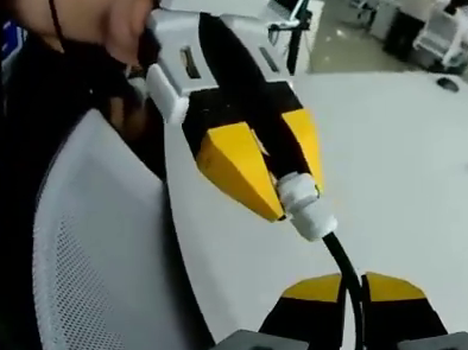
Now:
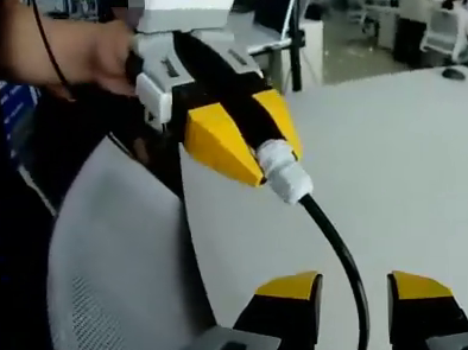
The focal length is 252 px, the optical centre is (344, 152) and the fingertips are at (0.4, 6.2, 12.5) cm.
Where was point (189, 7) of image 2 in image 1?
out of view
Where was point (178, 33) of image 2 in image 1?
[206, 17]
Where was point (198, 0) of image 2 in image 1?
out of view
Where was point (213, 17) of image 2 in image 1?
[249, 4]
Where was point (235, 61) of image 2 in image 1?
[266, 64]
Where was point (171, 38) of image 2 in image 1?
[197, 22]
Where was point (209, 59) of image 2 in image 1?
[238, 59]
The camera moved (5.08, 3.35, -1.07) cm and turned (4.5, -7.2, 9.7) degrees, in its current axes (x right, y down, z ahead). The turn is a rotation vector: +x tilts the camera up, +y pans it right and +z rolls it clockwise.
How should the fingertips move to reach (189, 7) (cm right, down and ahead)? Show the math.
Match in image 1: out of view, so can't triangulate
Estimated depth ≈ 13.5 cm
Right of the camera ≈ -11.3 cm
Down from the camera ≈ -10.6 cm
Offset = (right, down, depth) − fingertips = (-11.3, -10.6, 13.5) − (0.4, 6.2, 12.5) = (-11.7, -16.8, 1.0) cm
Between the fingers? no
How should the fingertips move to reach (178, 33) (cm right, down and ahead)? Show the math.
Match in image 1: (206, 17)
Lens distortion: too large to triangulate
Estimated depth ≈ 14.3 cm
Right of the camera ≈ -12.4 cm
Down from the camera ≈ -8.9 cm
Offset = (right, down, depth) − fingertips = (-12.4, -8.9, 14.3) − (0.4, 6.2, 12.5) = (-12.8, -15.1, 1.8) cm
Between the fingers? no
